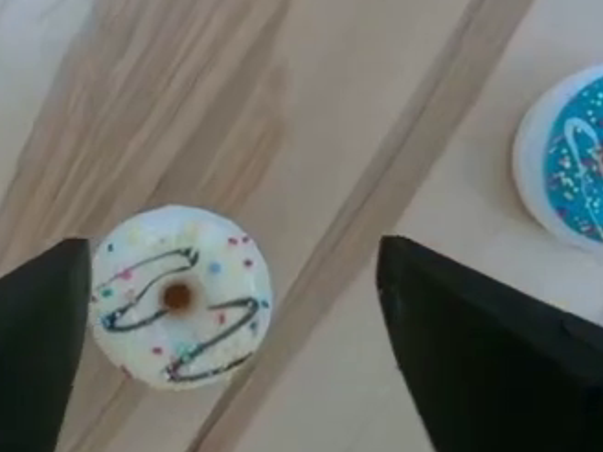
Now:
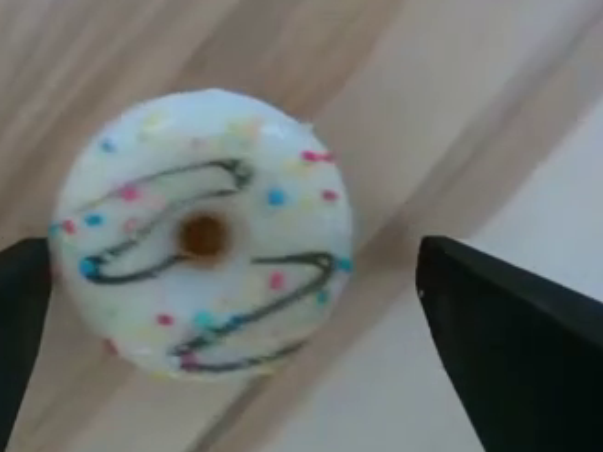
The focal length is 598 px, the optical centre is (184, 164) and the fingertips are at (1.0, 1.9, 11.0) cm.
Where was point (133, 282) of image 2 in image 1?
[135, 329]
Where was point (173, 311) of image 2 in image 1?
[162, 344]
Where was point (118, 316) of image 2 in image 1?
[128, 351]
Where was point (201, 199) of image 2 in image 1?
[170, 274]
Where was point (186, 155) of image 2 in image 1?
[157, 249]
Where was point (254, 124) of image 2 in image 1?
[196, 225]
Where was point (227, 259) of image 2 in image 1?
[192, 308]
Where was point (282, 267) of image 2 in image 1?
[225, 309]
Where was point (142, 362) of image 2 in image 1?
[147, 380]
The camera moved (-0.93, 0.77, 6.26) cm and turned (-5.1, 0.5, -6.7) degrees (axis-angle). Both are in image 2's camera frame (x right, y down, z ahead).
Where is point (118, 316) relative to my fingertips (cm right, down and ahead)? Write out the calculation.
In image 1: (128, 351)
Lens distortion: small
Corrected for the turn = (128, 351) rotated by (5.1, -0.5, 6.7) degrees = (106, 286)
Shift in y = 286 - 316 = -30 px
Pixels from centre = 286 - 164 = 122 px
Depth = (focal length * move down - pixels from centre * move ahead) / shift = (598 * 0.77 - 122 * 6.26) / (-30) = (460.46 - 763.72) / (-30) = -303.26 / (-30) = 10.1 cm
Right of the camera = (x - centre x) * depth / focal length = (118 - 184) * 10.1 / 598 = -1.1 cm
Down from the camera = (y - centre y) * depth / focal length = (316 - 164) * 10.1 / 598 = 2.6 cm
Offset = (right, down, depth) - fingertips = (-1.1, 2.6, 10.1) - (1.0, 1.9, 11.0) = (-2.1, 0.7, -0.9) cm
Between the fingers? maybe
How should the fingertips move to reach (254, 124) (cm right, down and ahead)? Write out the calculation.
In image 1: (196, 225)
Lens distortion: small
Corrected for the turn = (196, 225) rotated by (5.1, -0.5, 6.7) degrees = (187, 172)
Shift in x = 187 - 254 = -67 px
Pixels from centre = 187 - 184 = 3 px
Depth = (focal length * move right - pixels from centre * move ahead) / shift = (598 * (-0.93) - 3 * 6.26) / (-67) = (-556.14 - 18.78) / (-67) = -574.92 / (-67) = 8.6 cm
Right of the camera = (x - centre x) * depth / focal length = (254 - 184) * 8.6 / 598 = 1.0 cm
Down from the camera = (y - centre y) * depth / focal length = (124 - 164) * 8.6 / 598 = -0.6 cm
Offset = (right, down, depth) - fingertips = (1.0, -0.6, 8.6) - (1.0, 1.9, 11.0) = (0.0, -2.5, -2.4) cm
Between the fingers? no
